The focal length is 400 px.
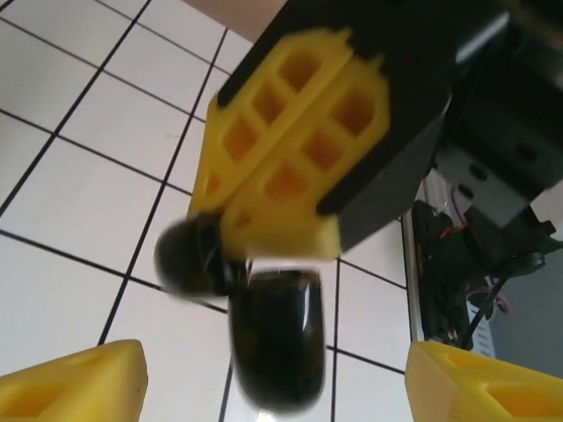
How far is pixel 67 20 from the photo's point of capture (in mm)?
407

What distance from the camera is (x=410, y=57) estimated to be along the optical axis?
9.0 cm

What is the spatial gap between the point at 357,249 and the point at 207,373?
0.742 ft

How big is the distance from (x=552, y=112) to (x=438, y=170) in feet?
0.15

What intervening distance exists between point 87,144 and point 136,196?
0.06 m

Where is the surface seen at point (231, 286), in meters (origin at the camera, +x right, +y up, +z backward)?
(-0.011, -0.017, -0.087)

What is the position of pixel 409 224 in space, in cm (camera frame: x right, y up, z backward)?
(16.9, -1.7, -53.2)

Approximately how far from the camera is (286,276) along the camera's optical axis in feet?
0.27

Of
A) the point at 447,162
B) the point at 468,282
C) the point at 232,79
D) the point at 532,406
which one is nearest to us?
the point at 532,406

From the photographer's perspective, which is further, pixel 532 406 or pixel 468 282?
pixel 468 282

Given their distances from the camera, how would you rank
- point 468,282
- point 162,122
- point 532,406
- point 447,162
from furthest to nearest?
point 468,282 > point 162,122 > point 447,162 > point 532,406

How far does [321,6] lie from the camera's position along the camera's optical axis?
0.336ft

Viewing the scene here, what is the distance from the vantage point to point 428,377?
79 millimetres

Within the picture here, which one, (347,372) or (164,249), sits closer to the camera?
(164,249)

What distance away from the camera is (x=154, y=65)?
43.8 centimetres

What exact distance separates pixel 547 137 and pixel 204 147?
89 mm

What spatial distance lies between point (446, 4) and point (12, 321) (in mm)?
293

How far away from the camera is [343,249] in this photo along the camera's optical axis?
11.5cm

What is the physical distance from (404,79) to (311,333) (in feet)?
0.19

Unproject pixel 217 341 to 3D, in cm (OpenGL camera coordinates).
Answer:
(-5.2, -10.5, -31.8)

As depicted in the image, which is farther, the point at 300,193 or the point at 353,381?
the point at 353,381

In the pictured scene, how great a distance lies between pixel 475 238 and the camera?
0.44 m

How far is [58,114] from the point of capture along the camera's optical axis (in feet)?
1.14
